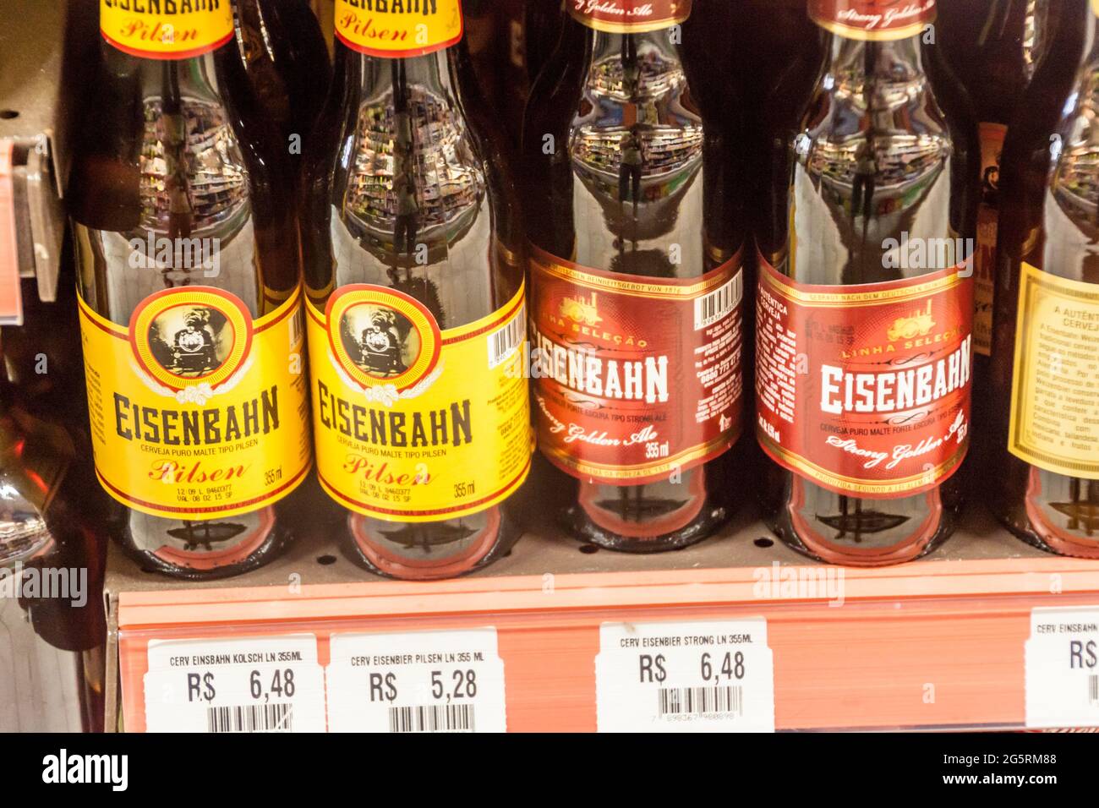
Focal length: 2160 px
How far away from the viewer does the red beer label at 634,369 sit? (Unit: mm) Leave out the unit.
631
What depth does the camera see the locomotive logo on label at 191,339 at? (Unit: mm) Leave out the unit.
612
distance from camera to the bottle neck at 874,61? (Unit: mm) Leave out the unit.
605
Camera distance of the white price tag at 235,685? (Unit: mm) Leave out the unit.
636
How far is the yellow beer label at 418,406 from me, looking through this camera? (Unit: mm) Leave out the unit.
616
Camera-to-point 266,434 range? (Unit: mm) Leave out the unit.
633
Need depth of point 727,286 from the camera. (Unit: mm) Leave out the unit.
635
